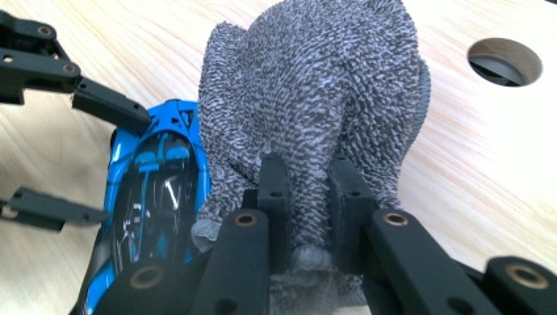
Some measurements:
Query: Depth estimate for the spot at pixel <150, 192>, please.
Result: 15.2 centimeters
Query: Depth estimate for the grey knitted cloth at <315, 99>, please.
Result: 8.6 centimeters
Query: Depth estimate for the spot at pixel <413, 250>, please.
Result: 5.8 centimeters
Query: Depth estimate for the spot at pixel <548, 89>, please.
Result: 19.4 centimeters
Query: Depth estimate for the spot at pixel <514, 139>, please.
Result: 18.0 centimeters
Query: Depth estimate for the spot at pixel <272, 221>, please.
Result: 7.2 centimeters
